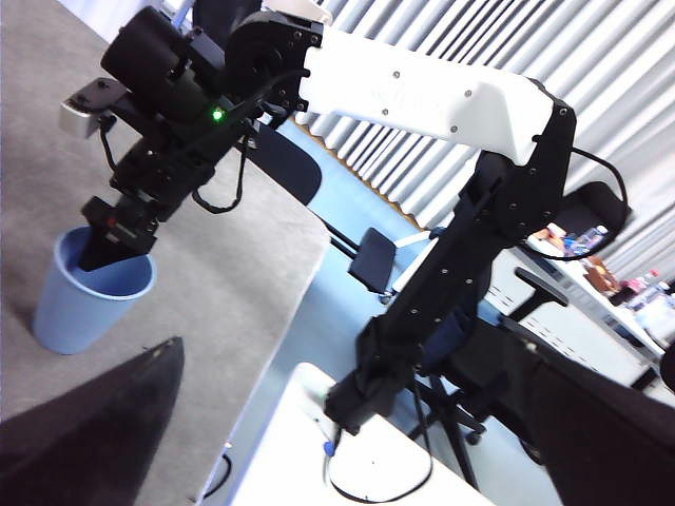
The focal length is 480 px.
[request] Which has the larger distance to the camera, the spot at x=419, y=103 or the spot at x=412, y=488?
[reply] the spot at x=412, y=488
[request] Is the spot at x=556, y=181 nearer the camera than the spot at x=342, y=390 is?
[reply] yes
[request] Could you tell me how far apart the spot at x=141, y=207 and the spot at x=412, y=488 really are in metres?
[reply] 0.470 metres
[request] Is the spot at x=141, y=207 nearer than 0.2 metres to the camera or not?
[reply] no
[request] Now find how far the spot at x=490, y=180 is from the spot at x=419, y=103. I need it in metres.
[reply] 0.111 metres
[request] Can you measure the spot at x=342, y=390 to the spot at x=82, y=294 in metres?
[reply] 0.330 metres
